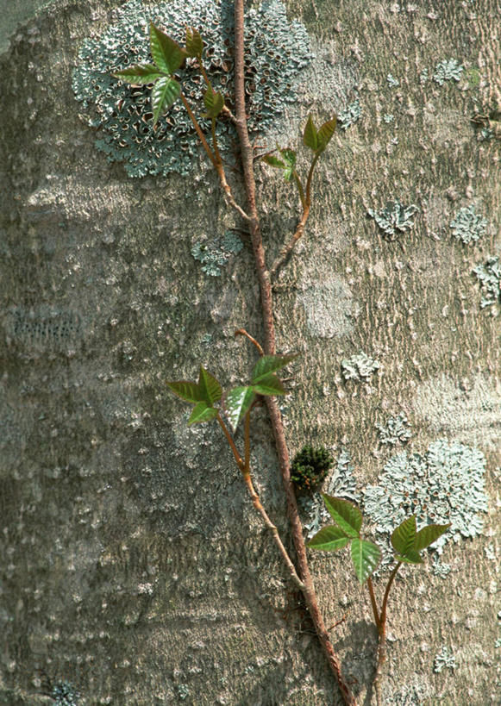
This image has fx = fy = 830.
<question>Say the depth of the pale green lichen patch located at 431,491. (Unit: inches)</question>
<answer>~21.9 in</answer>
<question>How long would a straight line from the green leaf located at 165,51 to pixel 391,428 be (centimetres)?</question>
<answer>~28.4 cm</answer>
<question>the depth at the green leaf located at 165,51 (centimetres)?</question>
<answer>~52.0 cm</answer>
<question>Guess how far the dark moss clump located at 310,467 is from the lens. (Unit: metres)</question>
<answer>~0.537 m</answer>
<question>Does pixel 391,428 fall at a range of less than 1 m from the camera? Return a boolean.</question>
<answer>true</answer>
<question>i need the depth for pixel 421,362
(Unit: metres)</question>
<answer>~0.561 m</answer>
